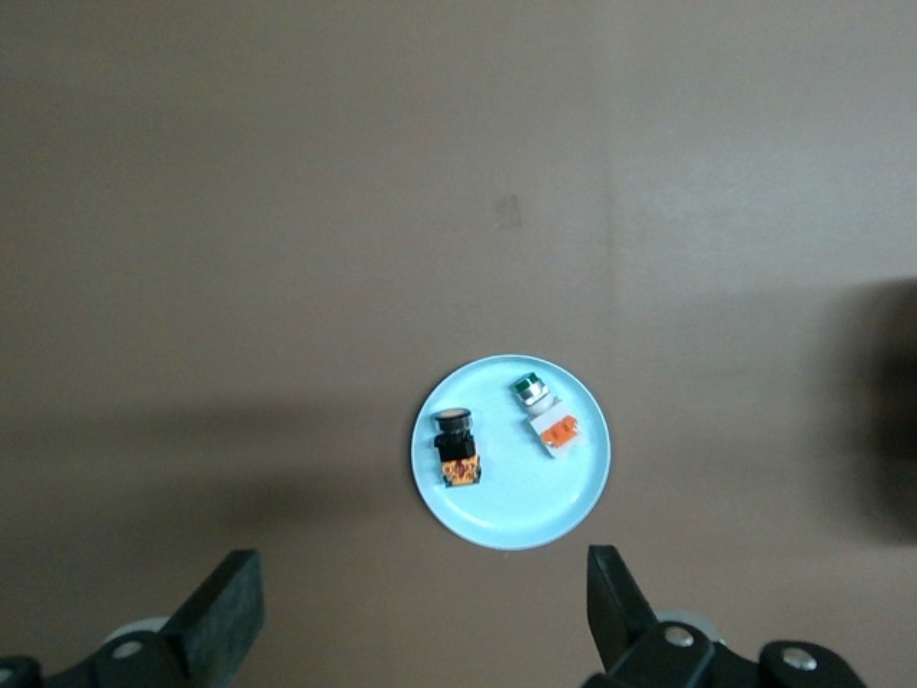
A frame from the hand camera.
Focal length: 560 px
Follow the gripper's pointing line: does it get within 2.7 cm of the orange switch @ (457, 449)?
no

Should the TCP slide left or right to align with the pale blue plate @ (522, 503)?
The answer is right.

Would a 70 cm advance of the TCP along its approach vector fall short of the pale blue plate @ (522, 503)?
no

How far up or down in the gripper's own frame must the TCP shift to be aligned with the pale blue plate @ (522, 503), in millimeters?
Shift 117 mm down.

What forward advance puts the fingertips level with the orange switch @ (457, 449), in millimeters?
I'd say 334 mm.

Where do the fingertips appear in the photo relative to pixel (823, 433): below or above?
In the photo, the fingertips are below pixel (823, 433).

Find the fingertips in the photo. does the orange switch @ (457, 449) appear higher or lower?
In the photo, the orange switch @ (457, 449) appears higher than the fingertips.

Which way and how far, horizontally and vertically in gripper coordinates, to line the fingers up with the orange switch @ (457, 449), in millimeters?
Go 4 mm right and 57 mm down.

